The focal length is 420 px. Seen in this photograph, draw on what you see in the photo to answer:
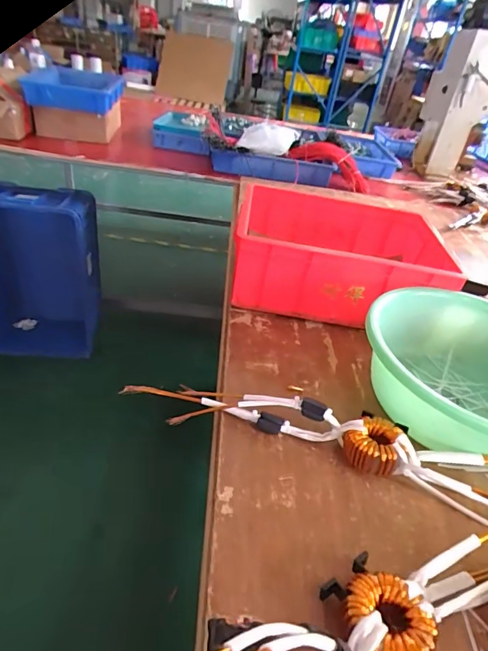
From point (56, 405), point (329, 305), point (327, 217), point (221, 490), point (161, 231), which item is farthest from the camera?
point (161, 231)

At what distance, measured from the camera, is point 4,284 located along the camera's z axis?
4.821 feet

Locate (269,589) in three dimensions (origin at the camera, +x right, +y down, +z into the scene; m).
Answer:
(0.024, 0.248, 0.395)

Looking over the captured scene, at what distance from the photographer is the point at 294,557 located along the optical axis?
42.5cm

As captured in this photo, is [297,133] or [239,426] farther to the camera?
[297,133]

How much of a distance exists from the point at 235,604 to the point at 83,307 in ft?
4.494

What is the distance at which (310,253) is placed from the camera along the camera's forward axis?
2.228 ft

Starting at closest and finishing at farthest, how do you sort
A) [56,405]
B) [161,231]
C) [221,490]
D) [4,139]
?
[221,490] < [4,139] < [56,405] < [161,231]

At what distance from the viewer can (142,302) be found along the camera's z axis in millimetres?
1681

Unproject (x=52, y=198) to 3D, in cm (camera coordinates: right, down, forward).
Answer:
(-57.3, -37.8, 125.1)

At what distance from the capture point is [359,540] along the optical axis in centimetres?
46.0

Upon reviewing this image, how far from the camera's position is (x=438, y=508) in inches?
19.70

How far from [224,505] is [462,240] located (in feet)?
3.592

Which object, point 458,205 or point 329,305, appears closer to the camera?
point 329,305

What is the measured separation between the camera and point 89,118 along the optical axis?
1265 mm

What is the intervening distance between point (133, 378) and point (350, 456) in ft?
3.537

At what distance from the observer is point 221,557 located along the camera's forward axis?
0.417m

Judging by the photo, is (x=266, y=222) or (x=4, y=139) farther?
(x=4, y=139)

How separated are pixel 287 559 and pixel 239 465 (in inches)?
4.51

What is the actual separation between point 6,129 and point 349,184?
3.445 feet

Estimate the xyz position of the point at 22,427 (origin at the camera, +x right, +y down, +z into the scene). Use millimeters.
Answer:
(-684, 314, 1292)

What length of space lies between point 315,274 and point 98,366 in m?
1.065

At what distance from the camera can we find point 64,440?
1301 mm
